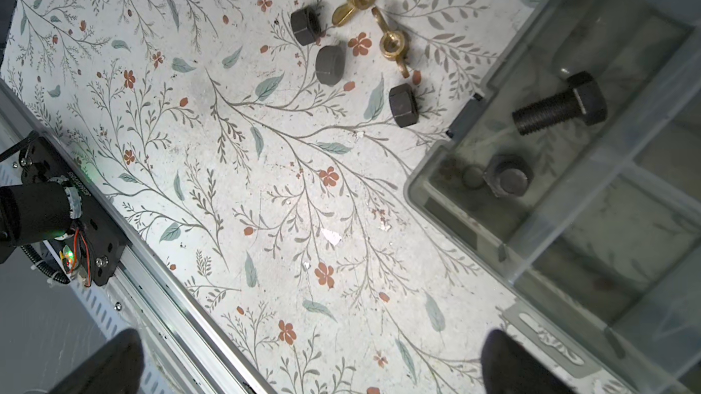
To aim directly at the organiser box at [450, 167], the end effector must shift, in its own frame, down.
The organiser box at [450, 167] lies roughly 17 centimeters from the fingertips.
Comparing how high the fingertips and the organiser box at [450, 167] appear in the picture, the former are lower.
